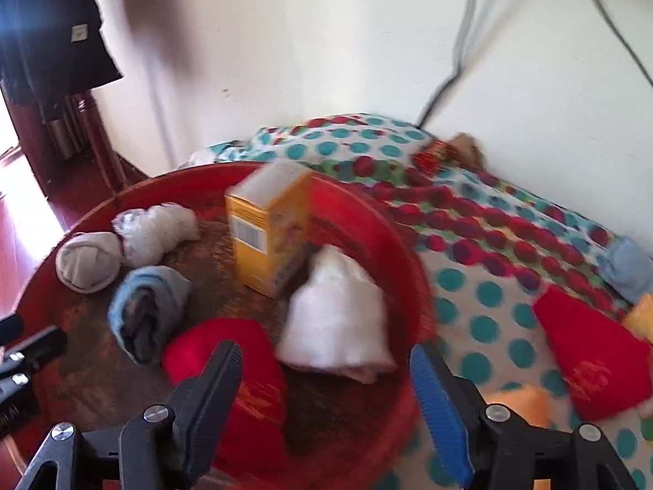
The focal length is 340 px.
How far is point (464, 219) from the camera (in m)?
0.308
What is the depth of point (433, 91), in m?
0.363
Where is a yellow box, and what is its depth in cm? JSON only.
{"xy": [269, 230], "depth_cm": 19.9}
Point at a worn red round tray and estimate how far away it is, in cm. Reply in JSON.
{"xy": [415, 282], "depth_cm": 20.8}
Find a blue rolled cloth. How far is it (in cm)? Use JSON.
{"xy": [150, 310], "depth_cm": 18.7}
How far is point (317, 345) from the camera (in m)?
0.180
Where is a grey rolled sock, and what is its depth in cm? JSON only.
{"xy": [87, 263], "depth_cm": 22.7}
